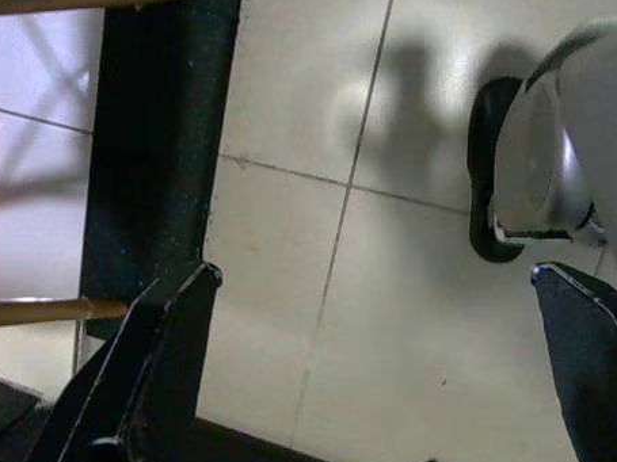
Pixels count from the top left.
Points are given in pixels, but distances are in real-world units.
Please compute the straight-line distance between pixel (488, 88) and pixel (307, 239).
10.3 inches.
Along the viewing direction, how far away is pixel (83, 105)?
24.6 inches.
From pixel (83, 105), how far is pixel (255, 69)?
7.7 inches.
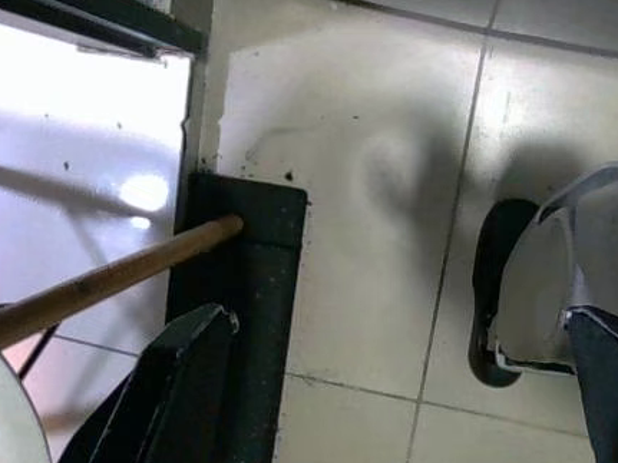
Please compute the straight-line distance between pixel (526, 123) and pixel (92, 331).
20.7 inches.
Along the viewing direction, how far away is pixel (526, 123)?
22.1 inches.
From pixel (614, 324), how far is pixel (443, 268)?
20.4 inches.
